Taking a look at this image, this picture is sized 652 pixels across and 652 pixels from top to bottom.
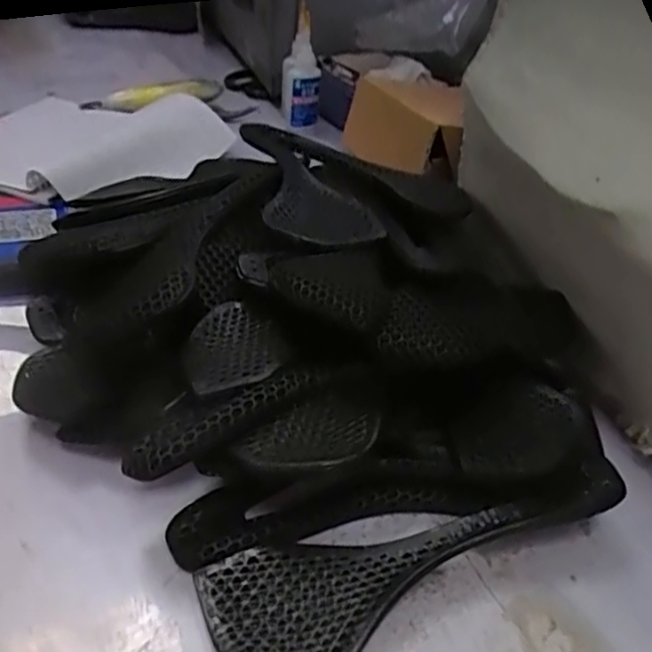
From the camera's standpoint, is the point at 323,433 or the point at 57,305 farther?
the point at 57,305

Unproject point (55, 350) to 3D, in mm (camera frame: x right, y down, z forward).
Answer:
(-178, 16, 437)

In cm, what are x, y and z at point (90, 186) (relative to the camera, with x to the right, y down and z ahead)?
(-23.6, -14.0, 66.7)

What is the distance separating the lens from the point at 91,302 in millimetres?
462

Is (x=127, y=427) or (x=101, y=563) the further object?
(x=127, y=427)

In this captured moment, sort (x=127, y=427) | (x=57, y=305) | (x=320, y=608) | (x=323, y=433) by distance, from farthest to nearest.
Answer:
(x=57, y=305) → (x=127, y=427) → (x=323, y=433) → (x=320, y=608)

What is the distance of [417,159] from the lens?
0.592m

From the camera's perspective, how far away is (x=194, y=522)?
0.356 m

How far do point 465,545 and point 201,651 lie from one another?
138 millimetres

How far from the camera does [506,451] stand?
363mm

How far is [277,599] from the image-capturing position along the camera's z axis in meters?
0.323

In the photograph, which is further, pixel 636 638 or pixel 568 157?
pixel 568 157

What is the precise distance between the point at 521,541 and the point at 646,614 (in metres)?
0.069

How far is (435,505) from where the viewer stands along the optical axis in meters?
0.383

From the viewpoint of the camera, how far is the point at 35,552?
35.2 cm

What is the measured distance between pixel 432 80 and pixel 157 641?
691 mm

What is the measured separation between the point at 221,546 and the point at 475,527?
132 millimetres

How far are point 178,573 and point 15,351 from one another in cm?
23.7

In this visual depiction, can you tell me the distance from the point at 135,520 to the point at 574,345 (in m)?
0.311

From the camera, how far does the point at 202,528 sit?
0.357 metres

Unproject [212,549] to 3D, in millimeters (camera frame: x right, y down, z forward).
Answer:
(-59, 115, 343)

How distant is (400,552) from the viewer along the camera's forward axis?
339mm

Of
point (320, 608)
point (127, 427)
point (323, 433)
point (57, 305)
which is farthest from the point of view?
point (57, 305)
